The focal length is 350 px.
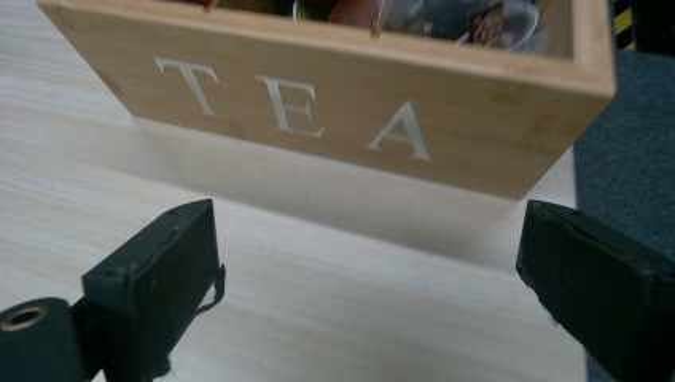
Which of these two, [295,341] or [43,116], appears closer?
[295,341]

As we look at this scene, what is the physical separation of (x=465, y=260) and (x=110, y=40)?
191 millimetres

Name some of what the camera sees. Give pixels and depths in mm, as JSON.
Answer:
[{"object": "wooden tea box", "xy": [335, 102], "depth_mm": 149}]

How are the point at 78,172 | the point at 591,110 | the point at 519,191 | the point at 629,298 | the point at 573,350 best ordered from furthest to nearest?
the point at 78,172 → the point at 519,191 → the point at 573,350 → the point at 591,110 → the point at 629,298

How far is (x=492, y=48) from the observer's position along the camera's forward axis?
13.8cm

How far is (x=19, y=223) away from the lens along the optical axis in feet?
0.60

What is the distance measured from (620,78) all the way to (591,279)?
4.183ft

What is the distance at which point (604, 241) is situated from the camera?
0.07 meters

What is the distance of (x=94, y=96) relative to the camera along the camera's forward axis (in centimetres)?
22.4

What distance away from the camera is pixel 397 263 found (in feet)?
0.53

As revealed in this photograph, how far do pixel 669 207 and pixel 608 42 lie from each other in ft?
3.23

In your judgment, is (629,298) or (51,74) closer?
(629,298)

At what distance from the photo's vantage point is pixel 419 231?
0.17 m

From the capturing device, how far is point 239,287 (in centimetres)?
15.9

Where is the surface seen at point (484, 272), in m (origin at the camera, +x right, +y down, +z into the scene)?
(0.067, 0.037, 0.156)

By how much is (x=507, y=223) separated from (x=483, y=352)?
2.39 inches

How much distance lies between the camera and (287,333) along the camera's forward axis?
148 mm

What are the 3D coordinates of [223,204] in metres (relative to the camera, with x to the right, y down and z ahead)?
(-0.059, 0.007, 0.180)
